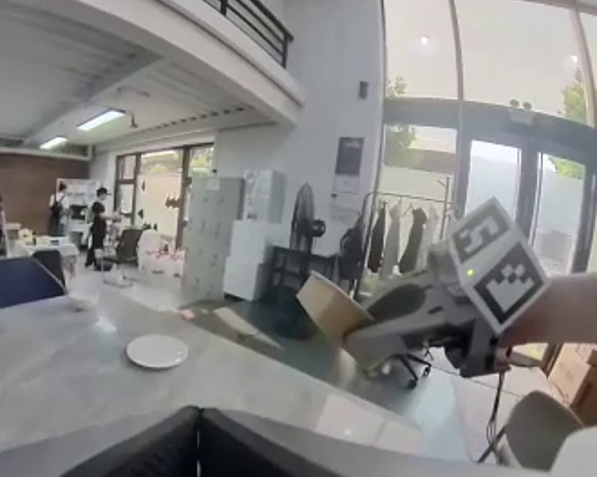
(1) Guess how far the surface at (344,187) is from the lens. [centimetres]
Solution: The depth is 354.8 cm.
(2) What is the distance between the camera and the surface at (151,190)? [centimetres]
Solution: About 483.3 cm.
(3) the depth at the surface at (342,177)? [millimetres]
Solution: Its depth is about 3556 mm.
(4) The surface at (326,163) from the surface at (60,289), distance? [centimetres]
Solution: About 328.2 cm.
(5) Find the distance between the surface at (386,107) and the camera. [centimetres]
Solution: About 360.5 cm from the camera.
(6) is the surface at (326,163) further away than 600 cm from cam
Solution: nope
